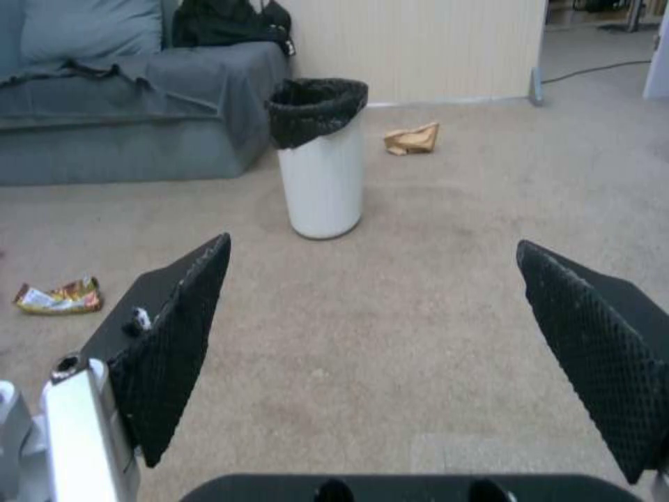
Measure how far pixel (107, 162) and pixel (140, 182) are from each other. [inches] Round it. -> Close to 5 in.
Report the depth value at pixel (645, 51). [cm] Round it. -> Looks like 227 cm.
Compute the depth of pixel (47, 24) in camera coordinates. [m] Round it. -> It's about 1.53 m away.
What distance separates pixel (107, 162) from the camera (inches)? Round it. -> I'd estimate 51 in.
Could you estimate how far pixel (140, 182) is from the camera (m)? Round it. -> I'd say 1.30 m.
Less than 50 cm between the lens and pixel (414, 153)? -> no
